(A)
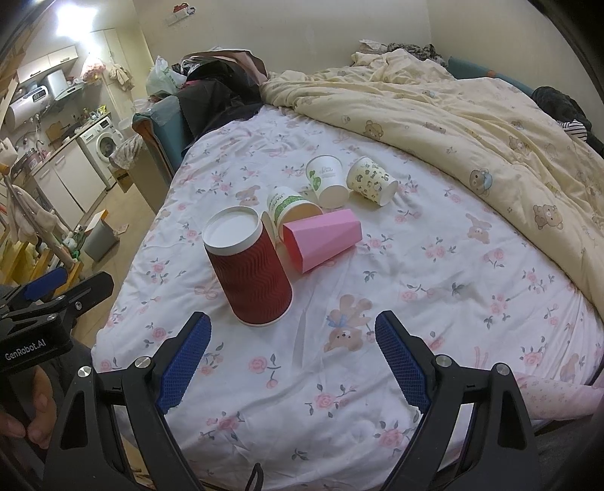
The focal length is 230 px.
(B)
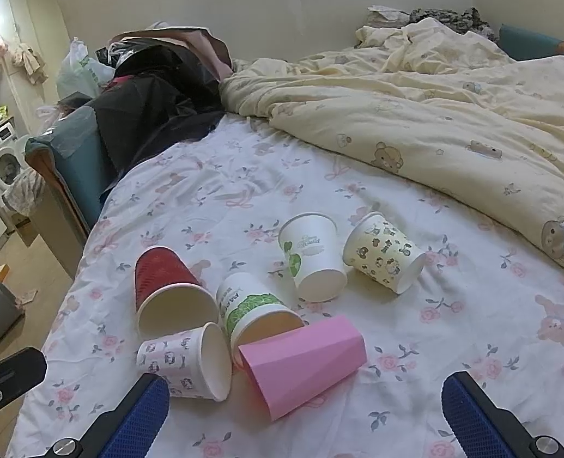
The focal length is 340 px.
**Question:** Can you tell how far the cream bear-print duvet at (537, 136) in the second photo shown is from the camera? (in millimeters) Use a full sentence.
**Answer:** The distance between the camera and the cream bear-print duvet at (537, 136) in the second photo shown comes out to 434 mm.

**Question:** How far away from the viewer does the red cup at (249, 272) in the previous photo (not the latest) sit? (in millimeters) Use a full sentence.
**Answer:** Along the camera's viewing axis, the red cup at (249, 272) in the previous photo (not the latest) is 217 mm out.

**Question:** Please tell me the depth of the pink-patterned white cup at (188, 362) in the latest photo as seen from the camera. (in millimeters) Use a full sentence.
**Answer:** The z-distance from the camera to the pink-patterned white cup at (188, 362) in the latest photo is 246 mm.

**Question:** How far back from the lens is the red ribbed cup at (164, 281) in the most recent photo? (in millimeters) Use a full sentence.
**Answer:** The camera sees the red ribbed cup at (164, 281) in the most recent photo at a depth of 304 mm.

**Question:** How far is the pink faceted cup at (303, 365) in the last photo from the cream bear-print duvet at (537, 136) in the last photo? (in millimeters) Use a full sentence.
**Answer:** The actual distance between the pink faceted cup at (303, 365) in the last photo and the cream bear-print duvet at (537, 136) in the last photo is close to 533 mm.

